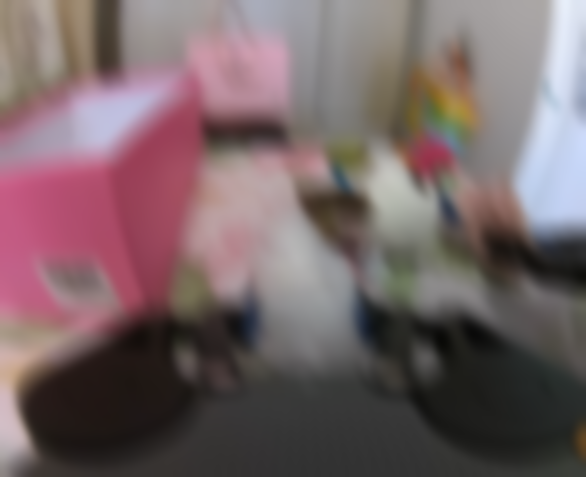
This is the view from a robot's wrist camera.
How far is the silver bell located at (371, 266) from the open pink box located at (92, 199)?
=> 17.1 cm
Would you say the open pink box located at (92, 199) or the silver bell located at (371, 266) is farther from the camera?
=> the silver bell
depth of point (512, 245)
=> 15.8 cm
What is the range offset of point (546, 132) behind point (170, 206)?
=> 27.1 cm
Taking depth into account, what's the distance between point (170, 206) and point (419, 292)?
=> 18.9 cm
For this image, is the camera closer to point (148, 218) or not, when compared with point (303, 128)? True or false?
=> true
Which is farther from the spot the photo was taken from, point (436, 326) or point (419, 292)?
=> point (419, 292)
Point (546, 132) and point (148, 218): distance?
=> 78.3 cm
